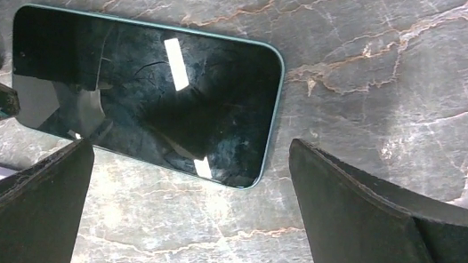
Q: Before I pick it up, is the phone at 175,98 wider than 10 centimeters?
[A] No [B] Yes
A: [A] No
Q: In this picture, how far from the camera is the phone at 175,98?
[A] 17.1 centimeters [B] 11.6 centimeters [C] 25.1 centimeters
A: [A] 17.1 centimeters
